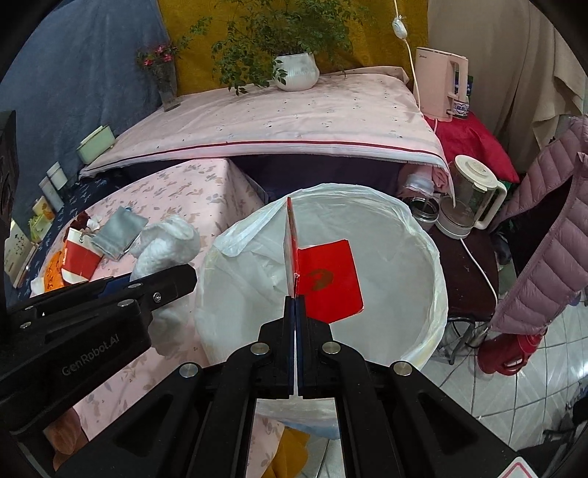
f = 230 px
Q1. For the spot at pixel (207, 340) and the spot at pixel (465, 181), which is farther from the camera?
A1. It's the spot at pixel (465, 181).

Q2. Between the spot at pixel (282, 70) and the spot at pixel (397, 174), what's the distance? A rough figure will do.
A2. About 49 centimeters, straight-line.

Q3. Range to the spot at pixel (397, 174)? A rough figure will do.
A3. About 52 centimeters.

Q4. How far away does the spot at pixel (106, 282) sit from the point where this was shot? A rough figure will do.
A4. Maybe 10 centimeters.

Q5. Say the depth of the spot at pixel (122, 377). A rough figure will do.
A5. Looks like 17 centimeters.

